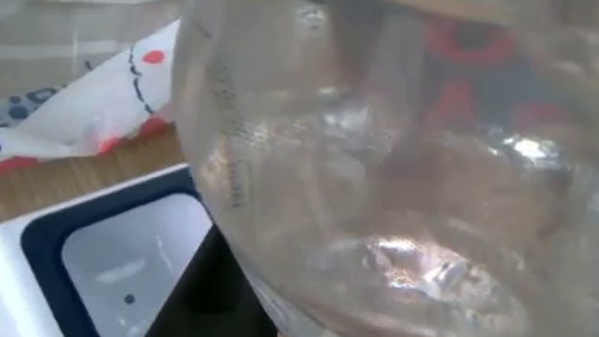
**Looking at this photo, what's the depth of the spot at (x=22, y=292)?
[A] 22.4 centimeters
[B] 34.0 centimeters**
A

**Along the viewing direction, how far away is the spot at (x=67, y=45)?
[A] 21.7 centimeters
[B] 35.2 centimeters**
B

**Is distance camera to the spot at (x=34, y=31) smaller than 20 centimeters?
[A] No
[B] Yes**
A

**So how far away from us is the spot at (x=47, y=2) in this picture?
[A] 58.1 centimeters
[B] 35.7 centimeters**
B

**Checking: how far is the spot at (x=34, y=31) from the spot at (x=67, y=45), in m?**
0.019 meters

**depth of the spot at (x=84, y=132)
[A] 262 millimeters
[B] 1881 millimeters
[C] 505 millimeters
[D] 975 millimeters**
A

